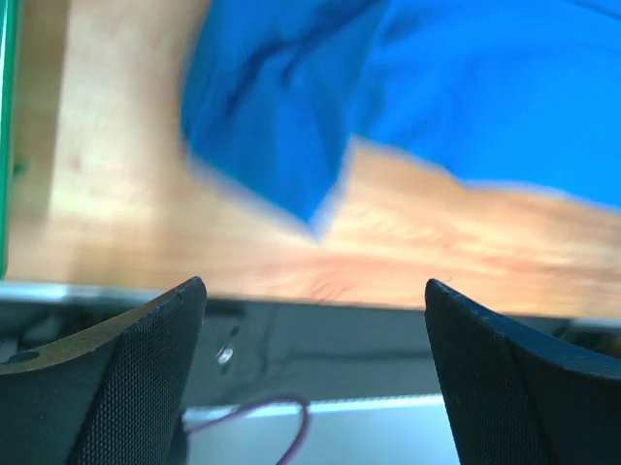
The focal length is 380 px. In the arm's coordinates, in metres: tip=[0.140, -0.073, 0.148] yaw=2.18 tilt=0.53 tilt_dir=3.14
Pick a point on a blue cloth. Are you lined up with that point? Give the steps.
Blue cloth: pixel (497, 89)
Where the gripper would land: (252, 183)
Error right in the image ≈ 0.205 m
Error up in the image ≈ 0.061 m
Image right, in the arm's axes = (cos(yaw), sin(yaw)) = (cos(2.18), sin(2.18)) = (-0.572, 0.820)
Image up, in the arm's axes = (-sin(yaw), cos(yaw)) = (-0.820, -0.572)
Move = error right * image right + error up * image up = 0.205 * (-0.572, 0.820) + 0.061 * (-0.820, -0.572) = (-0.167, 0.133) m
Target = tip + move = (0.140, -0.073) + (-0.167, 0.133) = (-0.027, 0.060) m
Length of the move = sqrt((-0.167)^2 + 0.133^2) = 0.213 m
Lined up (within 0.02 m)? 0.213 >= 0.02, so no
